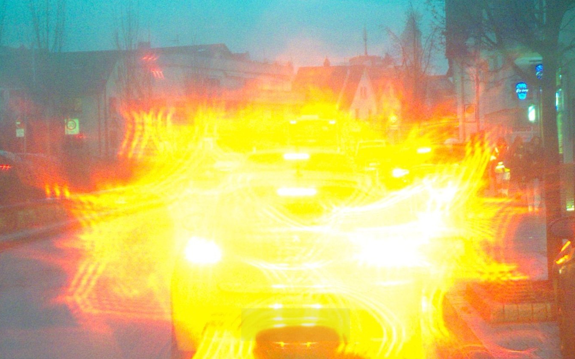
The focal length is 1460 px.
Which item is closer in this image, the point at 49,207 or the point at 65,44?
the point at 49,207

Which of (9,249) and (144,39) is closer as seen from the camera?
(9,249)

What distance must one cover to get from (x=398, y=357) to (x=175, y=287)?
1.52 metres

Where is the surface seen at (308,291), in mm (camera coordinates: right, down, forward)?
(135, 718, 9428)

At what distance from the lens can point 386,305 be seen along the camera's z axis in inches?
371

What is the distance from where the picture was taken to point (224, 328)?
9444 mm

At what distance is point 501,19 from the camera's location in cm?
1420

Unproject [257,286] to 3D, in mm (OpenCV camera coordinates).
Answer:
(-194, 686, 9477)

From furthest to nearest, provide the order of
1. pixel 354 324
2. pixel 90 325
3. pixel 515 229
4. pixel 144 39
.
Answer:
pixel 144 39
pixel 515 229
pixel 90 325
pixel 354 324

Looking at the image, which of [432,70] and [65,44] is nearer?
[65,44]

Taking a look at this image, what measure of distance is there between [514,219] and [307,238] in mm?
31260

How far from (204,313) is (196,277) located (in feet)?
0.82

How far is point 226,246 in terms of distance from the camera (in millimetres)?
9588

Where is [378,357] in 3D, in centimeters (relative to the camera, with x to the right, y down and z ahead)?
(58, 113, 938)

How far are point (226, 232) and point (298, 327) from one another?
0.78 m

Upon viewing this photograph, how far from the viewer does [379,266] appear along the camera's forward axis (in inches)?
371

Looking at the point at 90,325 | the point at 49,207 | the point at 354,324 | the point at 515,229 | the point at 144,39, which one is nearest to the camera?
the point at 354,324

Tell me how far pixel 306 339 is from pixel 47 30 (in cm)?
2751

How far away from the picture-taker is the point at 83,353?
11922 mm

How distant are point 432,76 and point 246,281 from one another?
3281 centimetres

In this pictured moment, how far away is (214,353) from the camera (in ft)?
30.9

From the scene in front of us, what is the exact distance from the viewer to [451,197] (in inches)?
847

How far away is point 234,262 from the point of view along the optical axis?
9479 mm
